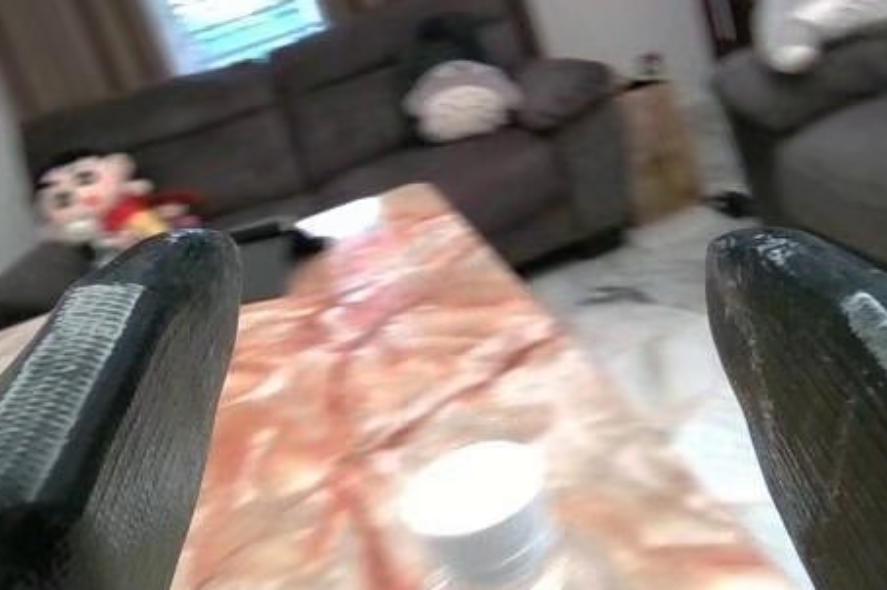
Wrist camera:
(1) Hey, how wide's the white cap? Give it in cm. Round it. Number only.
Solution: 3
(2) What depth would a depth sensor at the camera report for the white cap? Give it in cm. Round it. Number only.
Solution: 17
